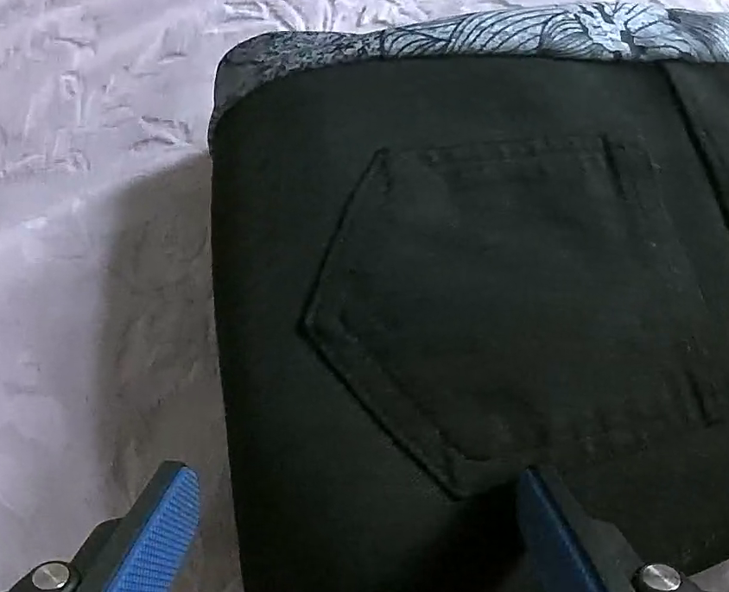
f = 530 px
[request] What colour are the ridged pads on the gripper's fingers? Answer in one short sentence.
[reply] The ridged pads are blue.
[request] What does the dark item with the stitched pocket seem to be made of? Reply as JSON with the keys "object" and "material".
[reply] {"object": "dark item with a stitched pocket", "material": "woven fabric"}
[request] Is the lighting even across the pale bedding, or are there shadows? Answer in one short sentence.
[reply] The lighting is uneven, with a soft shadow falling on the bedding to the left of the dark garment.
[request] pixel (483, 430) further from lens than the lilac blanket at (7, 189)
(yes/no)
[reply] no
